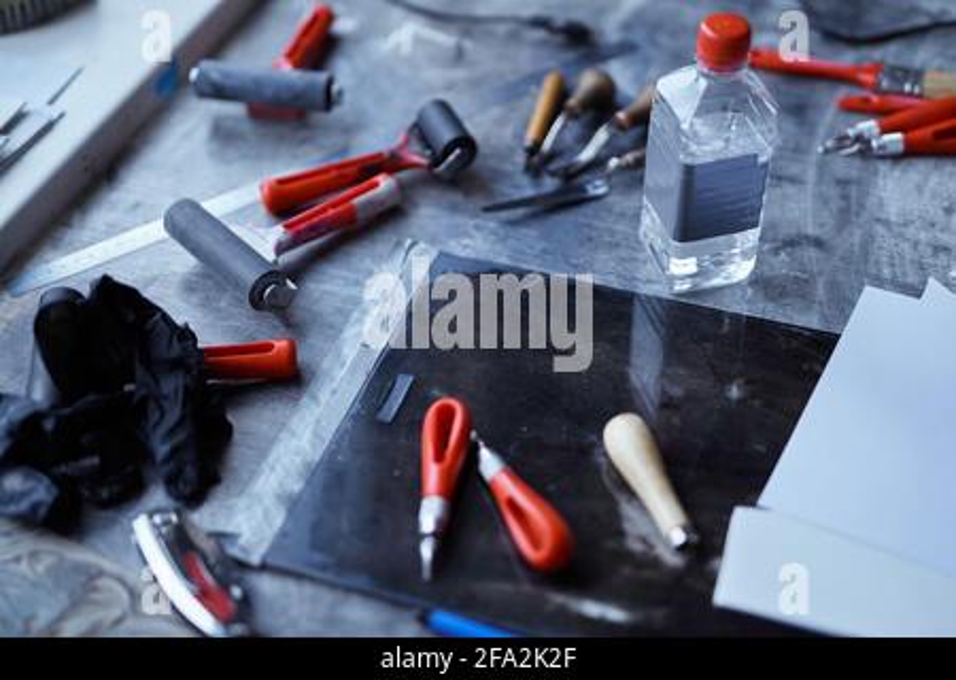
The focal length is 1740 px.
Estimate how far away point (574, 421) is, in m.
1.14
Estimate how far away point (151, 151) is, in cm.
136.3
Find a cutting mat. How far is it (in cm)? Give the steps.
Pixel: (564, 460)
Opposite edges: (266, 557), (810, 392)
Apparent size = √((810 - 266)² + (557 - 392)²) = 568 px
Real size ≈ 36.5 cm
Depth = focal length × real size / apparent size = 1740 × 36.5 / 568 = 111.8 cm
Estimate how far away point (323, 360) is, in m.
1.19
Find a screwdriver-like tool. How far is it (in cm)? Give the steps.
Pixel: (440, 472)
Opposite edges: (423, 579), (451, 400)
Apparent size = √((451 - 423)² + (579 - 400)²) = 181 px
Real size ≈ 11.4 cm
Depth = focal length × real size / apparent size = 1740 × 11.4 / 181 = 109.6 cm
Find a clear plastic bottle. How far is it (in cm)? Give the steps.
Pixel: (708, 162)
Opposite edges: (693, 290), (725, 15)
Apparent size = √((725 - 693)² + (290 - 15)²) = 277 px
Real size ≈ 19.1 cm
Depth = focal length × real size / apparent size = 1740 × 19.1 / 277 = 120.0 cm
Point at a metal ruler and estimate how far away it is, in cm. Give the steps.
Pixel: (120, 245)
Opposite edges: (7, 290), (258, 190)
Apparent size = √((258 - 7)² + (290 - 190)²) = 270 px
Real size ≈ 19.6 cm
Depth = focal length × real size / apparent size = 1740 × 19.6 / 270 = 126.3 cm
